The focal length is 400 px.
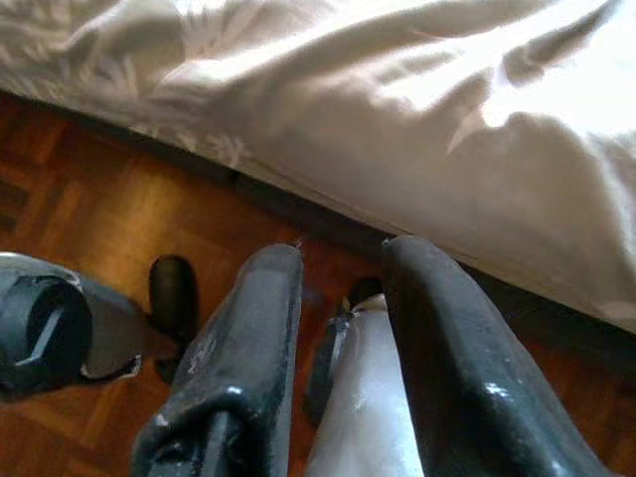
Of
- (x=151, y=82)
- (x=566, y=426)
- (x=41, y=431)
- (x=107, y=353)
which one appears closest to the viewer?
(x=566, y=426)

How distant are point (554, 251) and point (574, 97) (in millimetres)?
100

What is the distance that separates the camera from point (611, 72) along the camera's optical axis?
0.227 m

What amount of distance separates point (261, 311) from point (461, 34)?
22.8 cm

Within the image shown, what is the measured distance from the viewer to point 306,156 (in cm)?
30.0

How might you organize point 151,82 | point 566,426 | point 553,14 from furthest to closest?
1. point 151,82
2. point 553,14
3. point 566,426

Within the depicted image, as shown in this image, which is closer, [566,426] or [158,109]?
[566,426]

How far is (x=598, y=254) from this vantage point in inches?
10.24

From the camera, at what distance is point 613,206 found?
9.46 inches

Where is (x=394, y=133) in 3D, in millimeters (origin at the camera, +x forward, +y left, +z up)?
(255, -51, 64)

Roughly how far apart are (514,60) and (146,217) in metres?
0.637

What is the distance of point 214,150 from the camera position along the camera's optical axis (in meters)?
0.361

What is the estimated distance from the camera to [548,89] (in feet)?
0.739

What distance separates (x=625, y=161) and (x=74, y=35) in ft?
1.205

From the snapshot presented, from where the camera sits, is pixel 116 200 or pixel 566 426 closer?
pixel 566 426

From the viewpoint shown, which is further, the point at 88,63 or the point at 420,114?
the point at 88,63

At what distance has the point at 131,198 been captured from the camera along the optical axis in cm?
70.9

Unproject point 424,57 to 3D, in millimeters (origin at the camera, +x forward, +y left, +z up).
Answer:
(231, -64, 103)

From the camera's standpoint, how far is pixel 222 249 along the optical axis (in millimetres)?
696

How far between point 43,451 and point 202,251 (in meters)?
0.441

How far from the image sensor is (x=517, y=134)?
23.5cm

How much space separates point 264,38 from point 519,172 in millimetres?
177

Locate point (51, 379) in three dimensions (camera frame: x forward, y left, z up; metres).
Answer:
(0.280, 0.185, -0.102)
